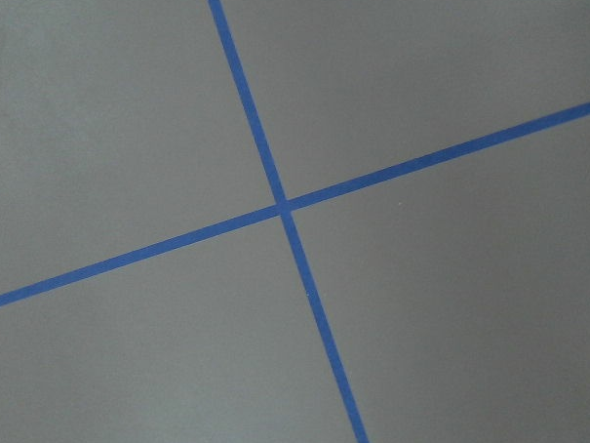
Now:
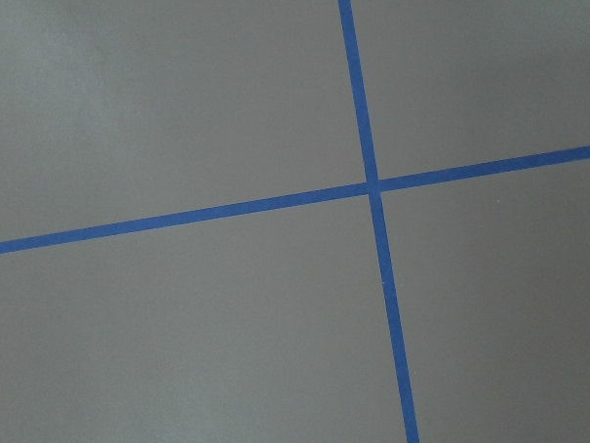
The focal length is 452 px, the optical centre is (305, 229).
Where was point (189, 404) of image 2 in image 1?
[147, 436]
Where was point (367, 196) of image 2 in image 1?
[278, 217]
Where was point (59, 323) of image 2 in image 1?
[13, 380]
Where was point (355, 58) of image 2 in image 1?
[245, 86]
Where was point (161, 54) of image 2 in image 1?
[60, 110]
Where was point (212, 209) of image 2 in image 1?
[135, 252]
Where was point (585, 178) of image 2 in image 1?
[478, 168]
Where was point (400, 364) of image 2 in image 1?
[335, 369]
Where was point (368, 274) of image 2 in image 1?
[291, 290]
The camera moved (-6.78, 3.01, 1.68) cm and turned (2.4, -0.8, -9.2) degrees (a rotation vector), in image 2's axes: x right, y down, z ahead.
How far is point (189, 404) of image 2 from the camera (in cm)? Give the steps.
In image 1: (147, 436)
Lens distortion: small
With the camera's turn undone = (147, 436) rotated by (-2.4, 0.8, 9.2) degrees = (118, 430)
Shift in x = 118 - 189 = -71 px
Pixels from centre = 118 - 305 = -187 px
Depth = (focal length * move right - pixels from centre * move ahead) / shift = (452 * (-6.78) - (-187) * 1.68) / (-71) = (-3064.56 - (-314.16)) / (-71) = -2750.4 / (-71) = 38.7 cm
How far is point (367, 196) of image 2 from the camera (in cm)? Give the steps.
In image 1: (278, 217)
Lens distortion: small
With the camera's turn undone = (278, 217) rotated by (-2.4, 0.8, 9.2) degrees = (285, 232)
Shift in x = 285 - 367 = -82 px
Pixels from centre = 285 - 305 = -20 px
Depth = (focal length * move right - pixels from centre * move ahead) / shift = (452 * (-6.78) - (-20) * 1.68) / (-82) = (-3064.56 - (-33.6)) / (-82) = -3030.96 / (-82) = 37.0 cm
